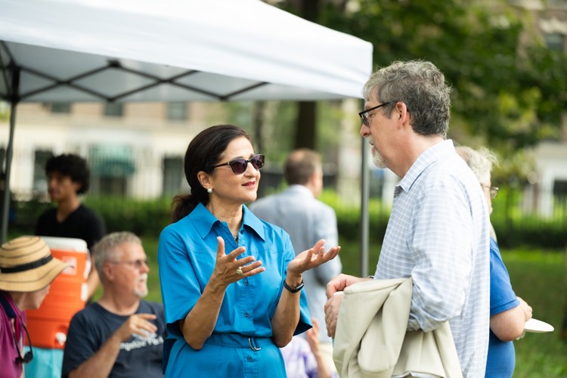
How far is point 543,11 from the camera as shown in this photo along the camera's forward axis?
36687 millimetres

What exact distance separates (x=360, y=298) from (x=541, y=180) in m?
70.5

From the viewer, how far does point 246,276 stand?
5.31 meters

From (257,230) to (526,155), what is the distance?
4957 cm

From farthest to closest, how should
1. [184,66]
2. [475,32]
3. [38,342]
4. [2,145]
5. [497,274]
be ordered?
[2,145] > [475,32] > [38,342] > [184,66] > [497,274]

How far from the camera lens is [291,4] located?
27.3 metres

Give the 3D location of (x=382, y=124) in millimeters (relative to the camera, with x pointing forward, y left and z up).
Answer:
(5297, -331, 215)

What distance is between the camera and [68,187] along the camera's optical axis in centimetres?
1162

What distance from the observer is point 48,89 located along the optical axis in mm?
12898

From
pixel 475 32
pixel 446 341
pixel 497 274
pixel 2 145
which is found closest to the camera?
pixel 446 341

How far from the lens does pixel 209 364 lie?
19.1 feet

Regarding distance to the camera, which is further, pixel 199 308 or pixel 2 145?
pixel 2 145

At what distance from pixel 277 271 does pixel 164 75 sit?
6.13 m

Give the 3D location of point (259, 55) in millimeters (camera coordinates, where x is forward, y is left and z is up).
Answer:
(7828, 117, 656)

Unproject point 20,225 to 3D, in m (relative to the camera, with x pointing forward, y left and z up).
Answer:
(33.16, 5.49, -0.76)

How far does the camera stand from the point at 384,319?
4.81 meters

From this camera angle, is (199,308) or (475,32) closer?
(199,308)

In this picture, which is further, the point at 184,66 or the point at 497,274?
the point at 184,66

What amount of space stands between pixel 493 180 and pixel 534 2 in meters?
17.3

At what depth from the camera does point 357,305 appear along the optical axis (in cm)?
491

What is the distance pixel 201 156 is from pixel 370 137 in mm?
1023

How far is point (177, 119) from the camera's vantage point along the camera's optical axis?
79000 millimetres

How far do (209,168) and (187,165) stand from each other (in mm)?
250
